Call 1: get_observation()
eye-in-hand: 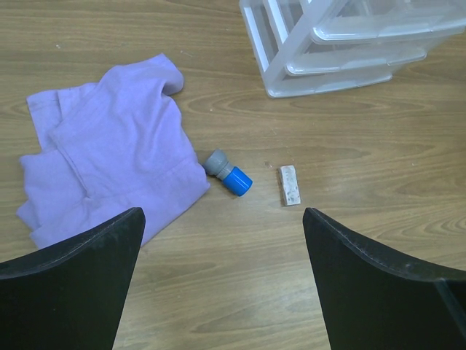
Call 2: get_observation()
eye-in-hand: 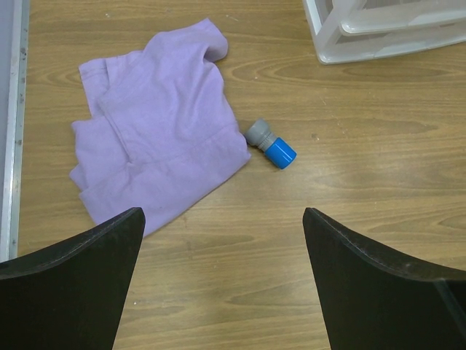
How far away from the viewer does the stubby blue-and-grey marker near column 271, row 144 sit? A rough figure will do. 337 millimeters
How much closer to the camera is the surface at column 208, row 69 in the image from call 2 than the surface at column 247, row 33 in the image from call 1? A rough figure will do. 109 millimeters
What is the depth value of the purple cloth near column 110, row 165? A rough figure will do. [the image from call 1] 319 millimeters
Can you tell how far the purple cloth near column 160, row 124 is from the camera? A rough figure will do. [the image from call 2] 324 millimeters
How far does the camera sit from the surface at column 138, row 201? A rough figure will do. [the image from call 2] 311 millimeters
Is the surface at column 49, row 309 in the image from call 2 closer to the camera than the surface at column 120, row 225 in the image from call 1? yes
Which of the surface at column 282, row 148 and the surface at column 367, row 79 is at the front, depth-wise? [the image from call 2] the surface at column 282, row 148
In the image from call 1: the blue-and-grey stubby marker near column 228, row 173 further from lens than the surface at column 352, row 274 yes
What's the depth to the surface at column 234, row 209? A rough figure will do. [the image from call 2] 352 millimeters
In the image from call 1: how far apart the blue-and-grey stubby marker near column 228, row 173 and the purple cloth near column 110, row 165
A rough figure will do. 137 millimeters
